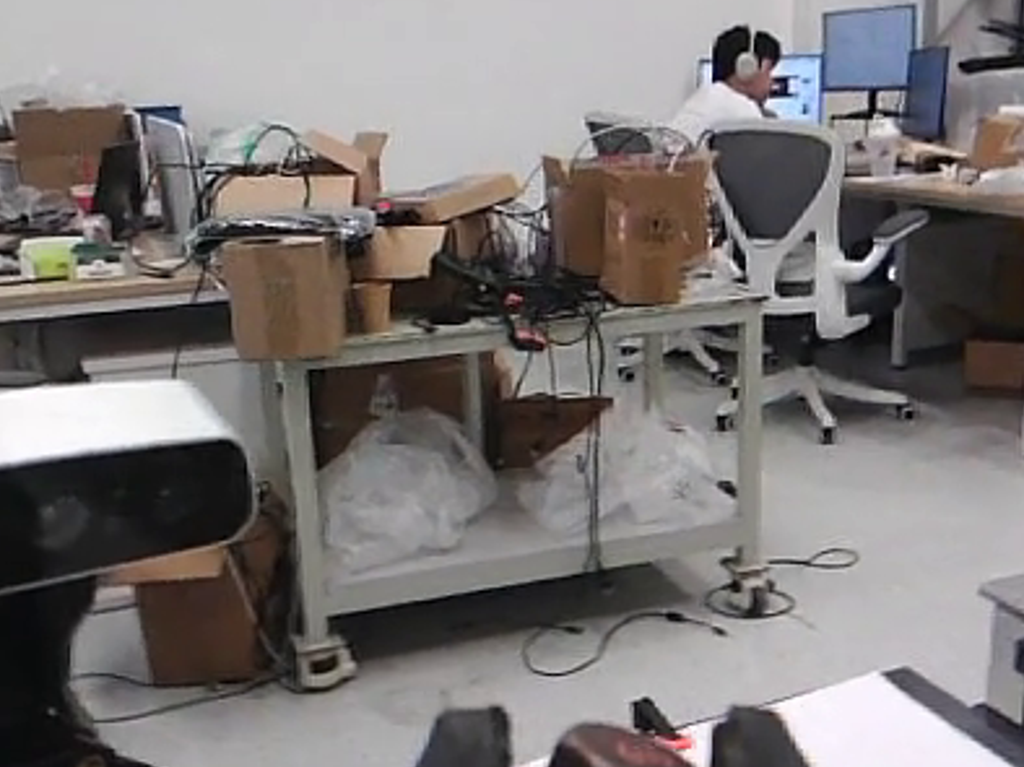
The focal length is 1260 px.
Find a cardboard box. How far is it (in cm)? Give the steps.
Position in the image: (58, 141)
Edges: (72, 110), (74, 186)
Apparent span = √((74 - 72)² + (186 - 110)²) = 76 px
Real span ≈ 20.1 cm
Distance from the camera = focal length · real span / apparent span = 1260 · 20.1 / 76 = 333.2 cm
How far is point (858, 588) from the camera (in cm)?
288.1
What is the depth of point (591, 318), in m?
2.501
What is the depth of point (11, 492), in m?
0.169
